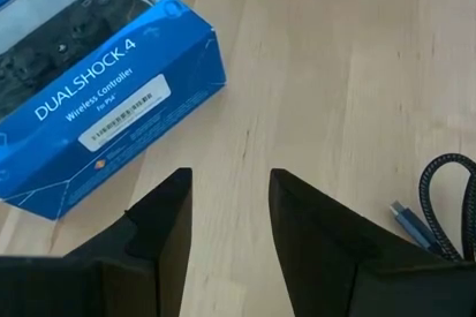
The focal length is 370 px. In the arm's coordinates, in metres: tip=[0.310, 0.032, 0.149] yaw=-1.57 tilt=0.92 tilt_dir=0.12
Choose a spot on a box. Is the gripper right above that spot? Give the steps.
Box: pixel (82, 74)
Spot straight below the gripper: (250, 279)
Error right in the image: about -0.098 m
Error up in the image: about 0.117 m
Image right, in the arm's axes = (cos(yaw), sin(yaw)) = (cos(-1.57), sin(-1.57)) = (0.001, -1.000)
Image up, in the arm's axes = (-sin(yaw), cos(yaw)) = (1.000, 0.001)
Move = error right * image right + error up * image up = -0.098 * (0.001, -1.000) + 0.117 * (1.000, 0.001) = (0.117, 0.098) m
Goal = tip + move = (0.310, 0.032) + (0.117, 0.098) = (0.427, 0.130) m
Distance to move = sqrt(0.117^2 + 0.098^2) = 0.153 m
Lined up (within 0.02 m)? 0.153 >= 0.02, so no
